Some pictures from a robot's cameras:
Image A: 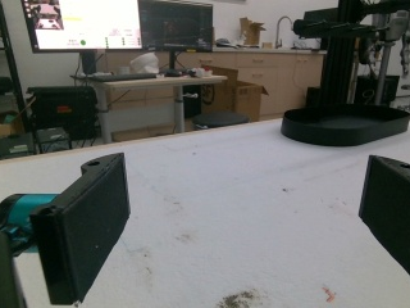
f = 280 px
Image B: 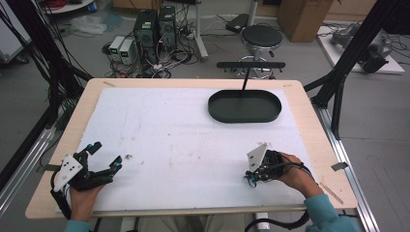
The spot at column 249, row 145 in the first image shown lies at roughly 0.5 meters from the camera.
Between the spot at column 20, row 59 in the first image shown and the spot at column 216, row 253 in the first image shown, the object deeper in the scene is the spot at column 20, row 59 in the first image shown.
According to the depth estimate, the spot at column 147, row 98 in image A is 1.8 meters from the camera.
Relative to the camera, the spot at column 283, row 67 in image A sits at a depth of 2.7 meters.
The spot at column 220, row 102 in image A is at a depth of 2.3 meters.
